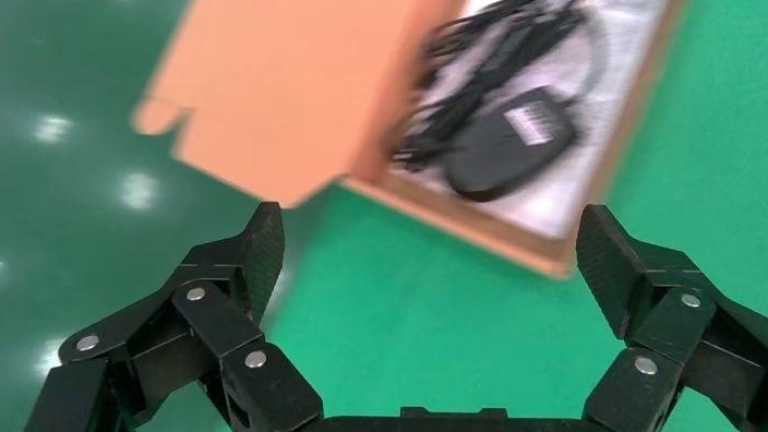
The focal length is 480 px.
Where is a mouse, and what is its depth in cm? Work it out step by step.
Position in the image: (514, 146)
Edge pixels: (450, 184), (566, 109)
Apparent span = sqrt((566 - 450)^2 + (184 - 109)^2) = 138 px
Real span ≈ 10.0 cm
Depth = focal length * real span / apparent span = 480 * 10.0 / 138 = 34.8 cm
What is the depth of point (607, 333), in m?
0.32
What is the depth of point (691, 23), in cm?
32.7
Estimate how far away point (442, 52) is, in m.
0.39
